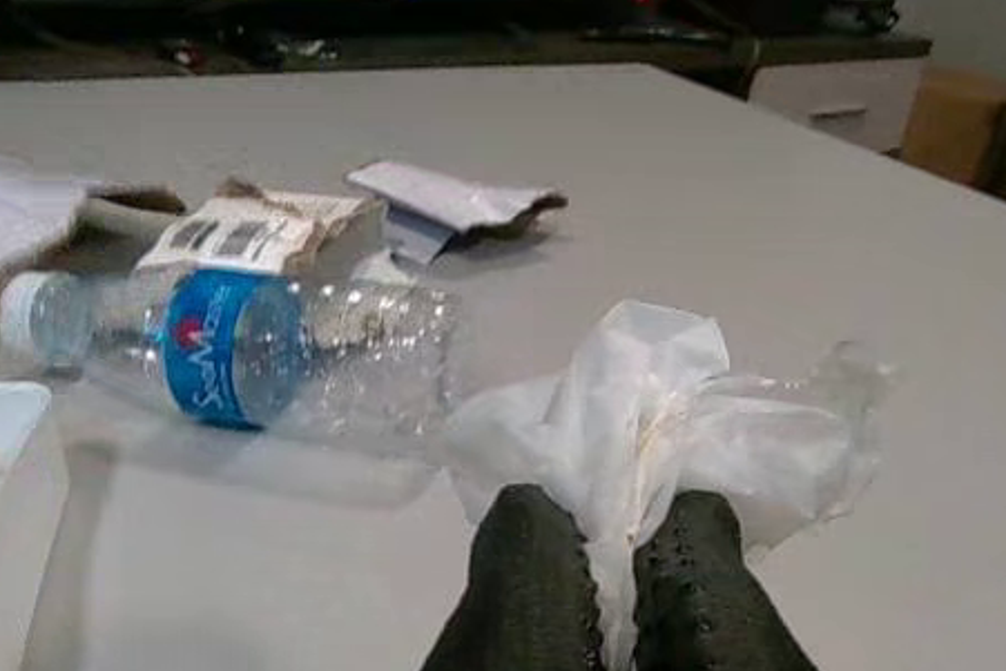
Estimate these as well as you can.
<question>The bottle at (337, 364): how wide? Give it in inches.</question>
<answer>1.9 in.</answer>
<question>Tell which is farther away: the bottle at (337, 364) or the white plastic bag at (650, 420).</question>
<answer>The bottle.</answer>
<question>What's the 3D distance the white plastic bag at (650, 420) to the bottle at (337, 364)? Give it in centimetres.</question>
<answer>20.4 cm.</answer>
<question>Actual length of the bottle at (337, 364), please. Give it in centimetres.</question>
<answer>15.4 cm.</answer>
